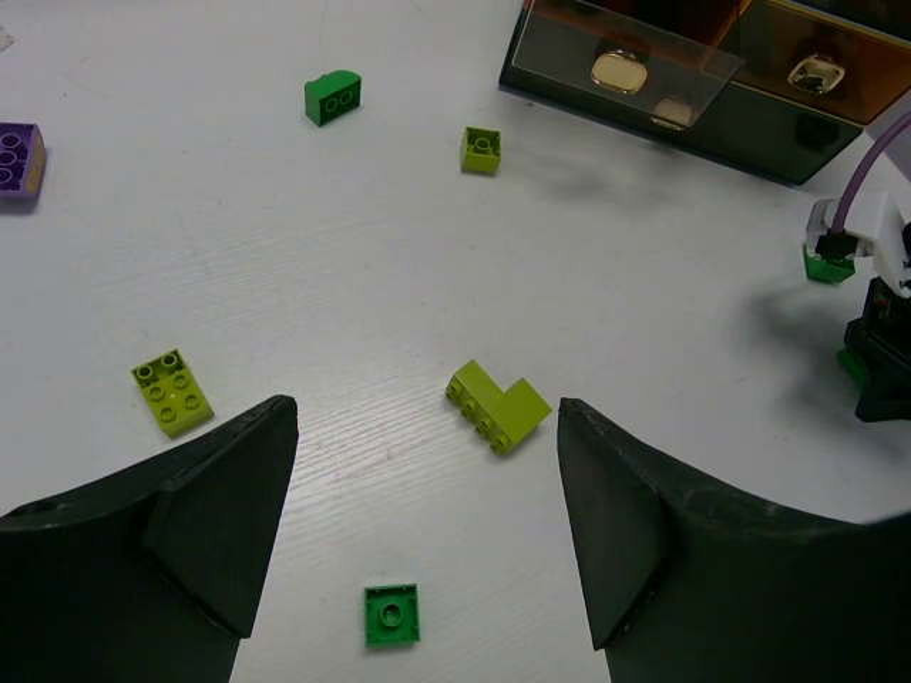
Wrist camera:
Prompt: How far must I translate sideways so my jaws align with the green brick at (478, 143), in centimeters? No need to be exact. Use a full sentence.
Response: The left/right gap between the gripper fingers and the green brick at (478, 143) measures 3 cm right.

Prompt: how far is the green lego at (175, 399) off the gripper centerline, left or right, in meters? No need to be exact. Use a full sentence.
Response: The left/right displacement of the green lego at (175, 399) relative to the tool tip is 0.17 m left.

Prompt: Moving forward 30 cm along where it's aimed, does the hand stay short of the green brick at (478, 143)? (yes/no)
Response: yes

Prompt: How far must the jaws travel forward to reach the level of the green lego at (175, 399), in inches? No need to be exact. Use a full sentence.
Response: Only counting the approach direction, the green lego at (175, 399) is forward of the fingertip plane by 5 in.

